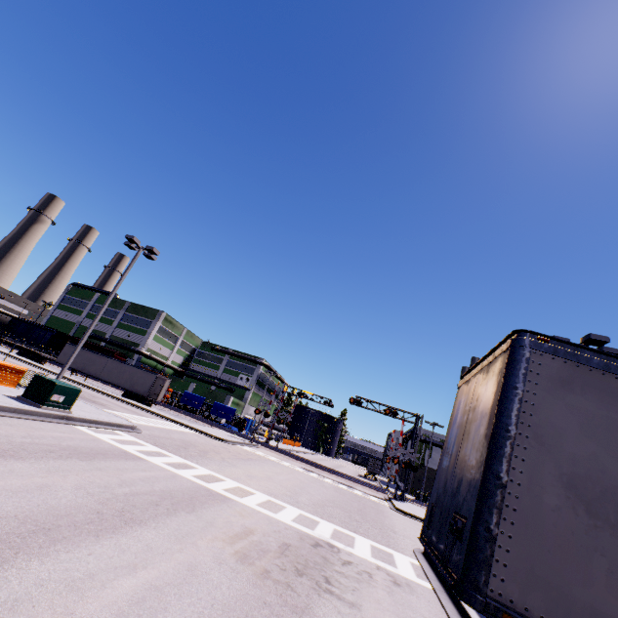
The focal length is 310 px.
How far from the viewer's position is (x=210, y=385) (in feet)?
223

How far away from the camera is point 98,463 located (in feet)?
30.7

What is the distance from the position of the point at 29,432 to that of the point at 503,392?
43.0 ft

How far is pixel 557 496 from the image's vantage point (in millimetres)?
3042

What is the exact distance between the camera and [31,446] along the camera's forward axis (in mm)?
8667

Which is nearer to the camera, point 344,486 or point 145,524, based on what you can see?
point 145,524

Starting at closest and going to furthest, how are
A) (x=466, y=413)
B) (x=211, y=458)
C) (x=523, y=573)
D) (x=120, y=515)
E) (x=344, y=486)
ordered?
(x=523, y=573), (x=466, y=413), (x=120, y=515), (x=211, y=458), (x=344, y=486)

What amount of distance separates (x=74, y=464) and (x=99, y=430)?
6.47 meters

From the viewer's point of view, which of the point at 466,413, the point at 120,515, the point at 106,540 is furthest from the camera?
the point at 120,515

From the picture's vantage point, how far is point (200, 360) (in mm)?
71000

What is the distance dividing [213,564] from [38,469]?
16.1 ft

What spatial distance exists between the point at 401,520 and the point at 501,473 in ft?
69.9

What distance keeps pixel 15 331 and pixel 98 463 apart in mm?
65905

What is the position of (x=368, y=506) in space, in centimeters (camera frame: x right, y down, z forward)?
(406, 1357, 2139)

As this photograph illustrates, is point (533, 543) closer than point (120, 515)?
Yes

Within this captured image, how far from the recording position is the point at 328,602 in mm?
6031

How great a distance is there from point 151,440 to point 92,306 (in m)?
58.4

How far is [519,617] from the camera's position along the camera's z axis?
2.71m

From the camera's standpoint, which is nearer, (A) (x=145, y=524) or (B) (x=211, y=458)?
(A) (x=145, y=524)

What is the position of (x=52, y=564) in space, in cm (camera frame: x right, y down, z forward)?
(-354, 353, 427)

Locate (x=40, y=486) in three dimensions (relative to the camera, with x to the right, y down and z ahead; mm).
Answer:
(-5596, 3714, 6457)

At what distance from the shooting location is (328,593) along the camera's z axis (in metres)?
6.44

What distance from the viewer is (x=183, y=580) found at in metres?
5.02
